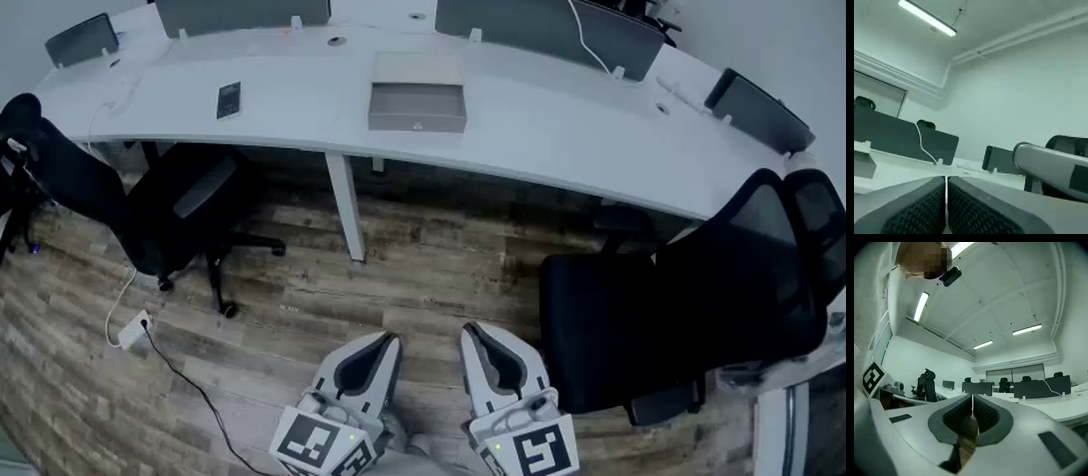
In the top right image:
Depth-wise, which is further back, the surface at (864, 64) or the surface at (911, 43)? Tell me briefly.
The farther one is the surface at (911, 43).
How far away does the surface at (1012, 93) sit from the point where this was shot? Tell me briefly.
Depth: 2.90 metres.
Now determine: the surface at (1016, 184) or the surface at (1067, 96), which is farther from the camera? Tell me briefly.
The farther one is the surface at (1067, 96).
Relative to the camera, is the surface at (934, 87) farther off than the surface at (872, 47)? True or false?
true
How much distance lies between the surface at (934, 87) and the surface at (872, 47), point to point? Tell me briefly.
Approximately 1.70 metres.
need distance the surface at (1012, 93) to the surface at (864, 64)
Tell me briefly.
Estimated: 3.03 metres.
